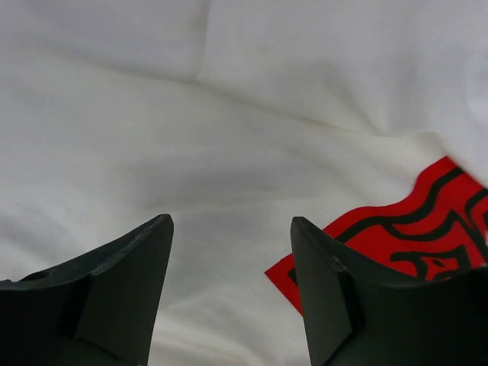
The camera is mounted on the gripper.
Looking through the camera, the white cloth located at (120, 133) is about 140 mm away.
Relative to my fingers, the white cloth located at (120, 133) is on my left.
